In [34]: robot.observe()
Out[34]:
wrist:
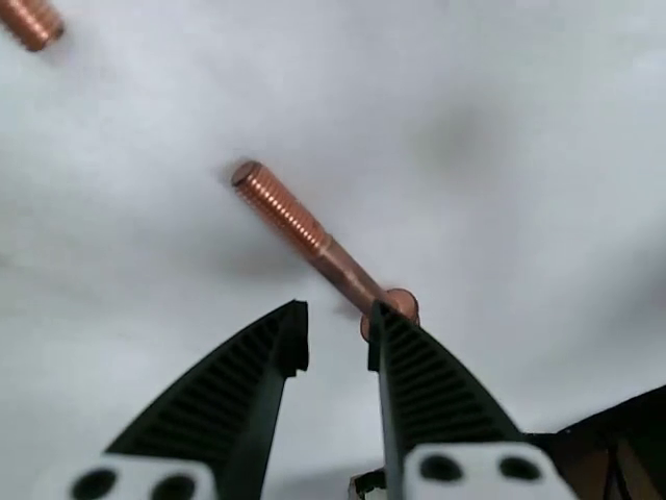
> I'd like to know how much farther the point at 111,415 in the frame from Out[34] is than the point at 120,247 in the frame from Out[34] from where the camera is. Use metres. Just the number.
0.054
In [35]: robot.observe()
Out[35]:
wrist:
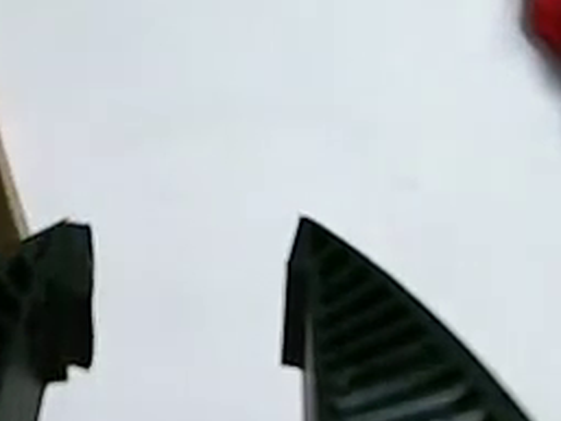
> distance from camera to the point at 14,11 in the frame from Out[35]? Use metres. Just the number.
0.413
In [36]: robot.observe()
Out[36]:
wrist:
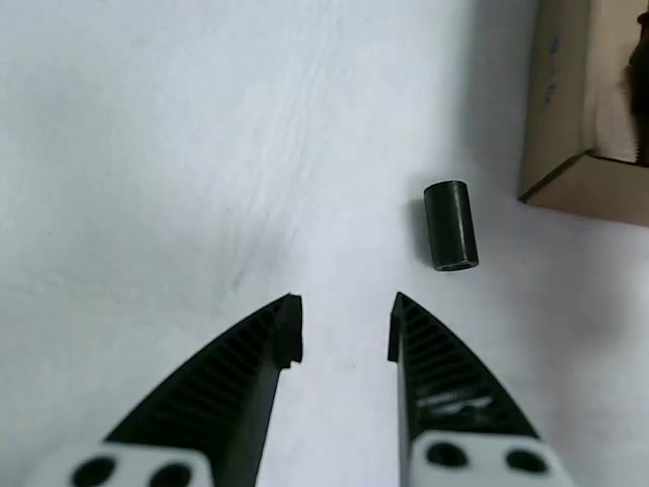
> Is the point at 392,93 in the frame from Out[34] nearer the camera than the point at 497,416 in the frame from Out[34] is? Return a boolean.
False
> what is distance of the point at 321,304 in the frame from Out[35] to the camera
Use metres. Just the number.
0.112
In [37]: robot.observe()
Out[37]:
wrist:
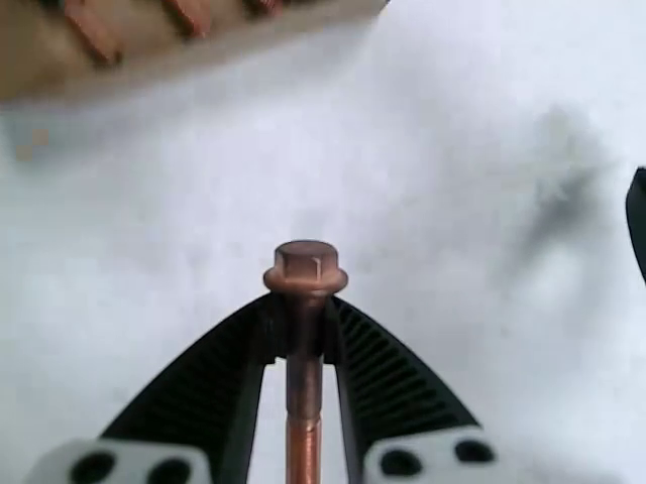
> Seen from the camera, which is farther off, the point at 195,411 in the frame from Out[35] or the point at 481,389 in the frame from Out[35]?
point at 195,411 in the frame from Out[35]
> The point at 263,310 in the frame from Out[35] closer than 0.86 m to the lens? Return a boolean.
True
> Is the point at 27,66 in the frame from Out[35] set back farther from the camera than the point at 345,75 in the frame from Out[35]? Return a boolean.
False
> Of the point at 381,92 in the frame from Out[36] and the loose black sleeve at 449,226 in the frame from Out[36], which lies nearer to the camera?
loose black sleeve at 449,226 in the frame from Out[36]
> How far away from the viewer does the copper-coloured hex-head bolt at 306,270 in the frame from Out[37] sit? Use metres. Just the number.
0.127
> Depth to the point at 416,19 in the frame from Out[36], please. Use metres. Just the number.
0.237
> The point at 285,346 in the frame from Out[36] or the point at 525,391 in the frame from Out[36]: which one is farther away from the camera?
point at 525,391 in the frame from Out[36]
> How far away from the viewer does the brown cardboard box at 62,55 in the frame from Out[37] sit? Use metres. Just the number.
0.203
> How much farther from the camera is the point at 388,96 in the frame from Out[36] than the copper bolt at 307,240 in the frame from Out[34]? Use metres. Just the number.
0.086
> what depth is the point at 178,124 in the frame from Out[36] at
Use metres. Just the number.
0.217
